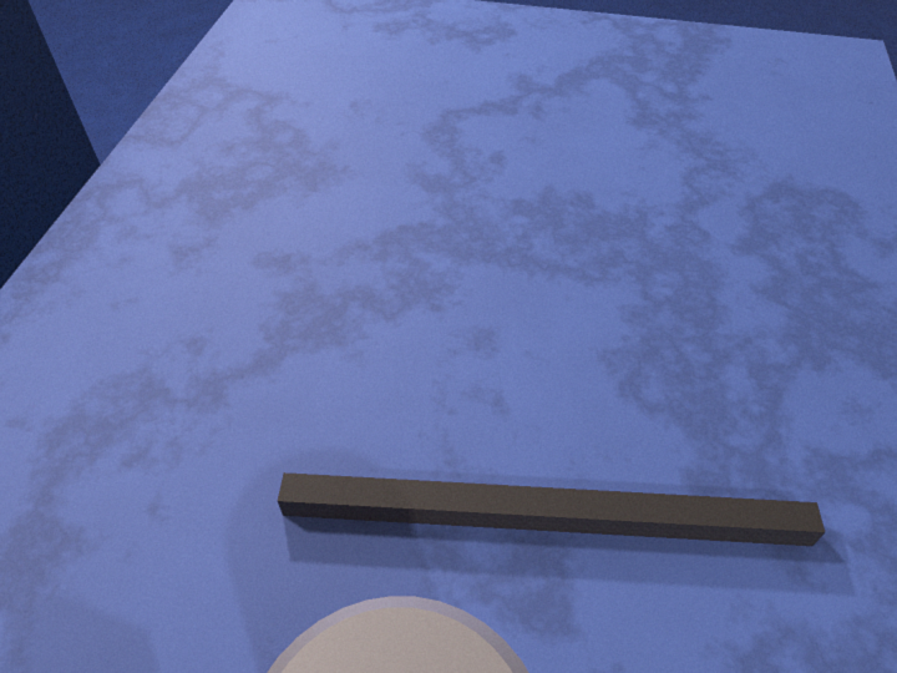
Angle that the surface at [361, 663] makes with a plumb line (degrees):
90°
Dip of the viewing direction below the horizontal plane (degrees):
50°
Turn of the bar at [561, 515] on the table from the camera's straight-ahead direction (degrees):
87°
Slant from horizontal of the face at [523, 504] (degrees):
0°
